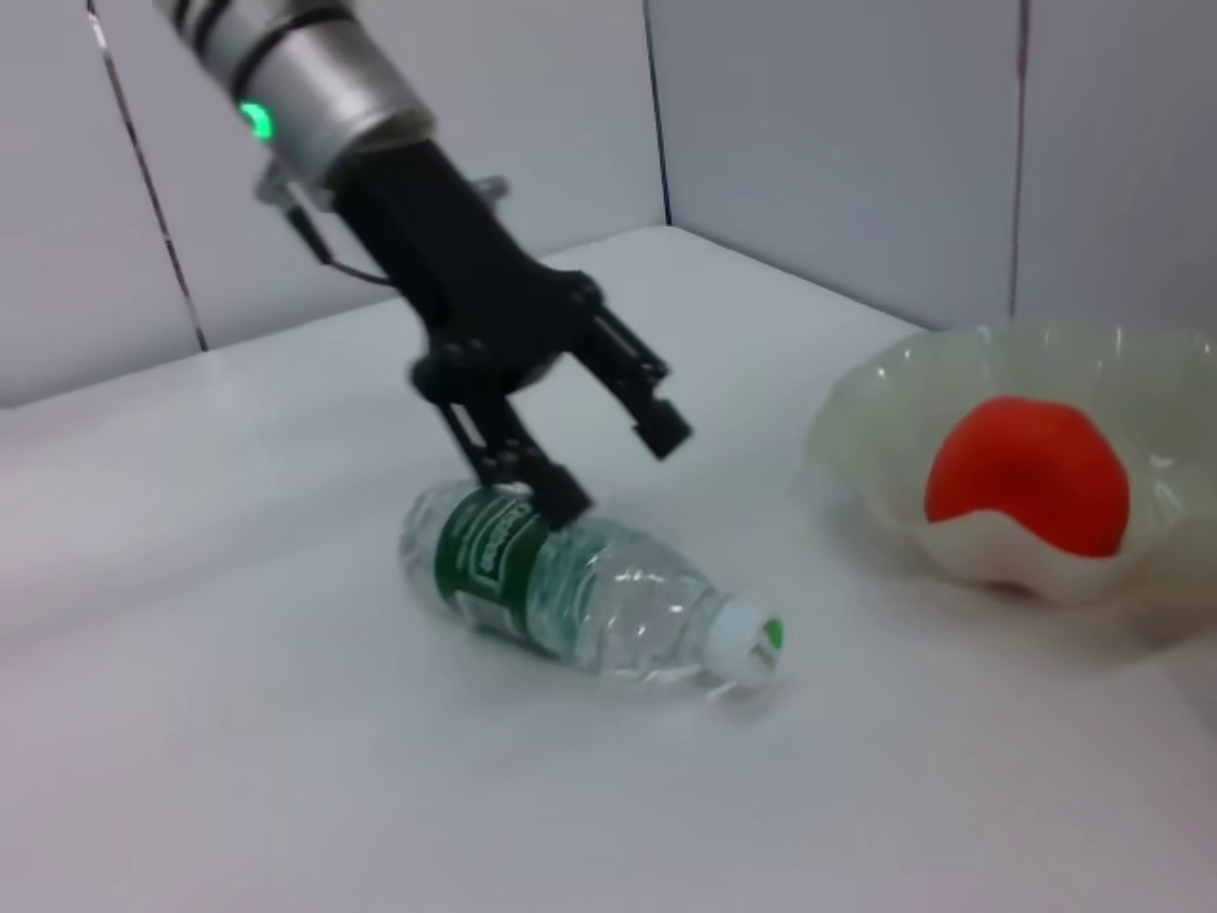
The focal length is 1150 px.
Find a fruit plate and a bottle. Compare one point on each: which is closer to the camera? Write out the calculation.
Fruit plate: at (1143, 385), depth ≈ 56.6 cm
Bottle: at (594, 594), depth ≈ 45.7 cm
Compare the depths: 45.7 < 56.6
Closer to the camera: bottle
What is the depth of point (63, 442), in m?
0.759
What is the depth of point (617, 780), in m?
0.432
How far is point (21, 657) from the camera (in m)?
0.551
